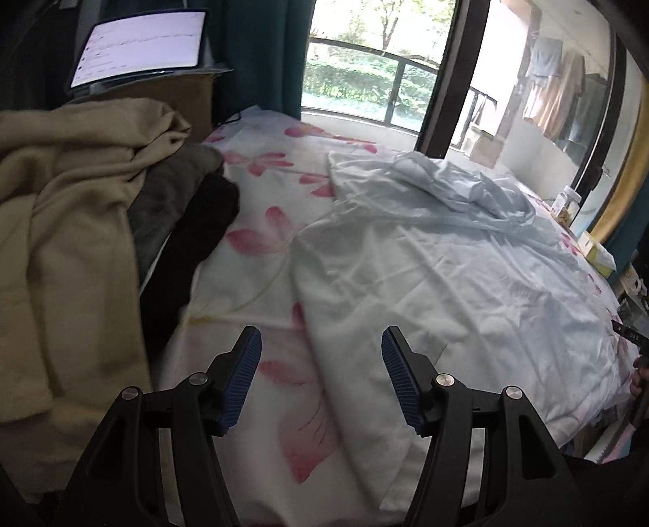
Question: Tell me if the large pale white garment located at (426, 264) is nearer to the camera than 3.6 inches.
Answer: No

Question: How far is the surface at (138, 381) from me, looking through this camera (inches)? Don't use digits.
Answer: Four inches

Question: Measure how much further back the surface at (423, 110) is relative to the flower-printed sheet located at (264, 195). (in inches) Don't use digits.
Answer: Fifty-five inches

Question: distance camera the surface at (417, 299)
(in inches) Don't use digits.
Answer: Eight inches

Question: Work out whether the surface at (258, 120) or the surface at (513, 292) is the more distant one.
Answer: The surface at (258, 120)

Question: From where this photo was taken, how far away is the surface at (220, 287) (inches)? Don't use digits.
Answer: Seven inches

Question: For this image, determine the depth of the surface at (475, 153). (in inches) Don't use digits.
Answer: Sixty-eight inches

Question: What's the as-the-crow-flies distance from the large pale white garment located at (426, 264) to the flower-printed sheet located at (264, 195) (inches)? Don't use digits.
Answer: Seven inches

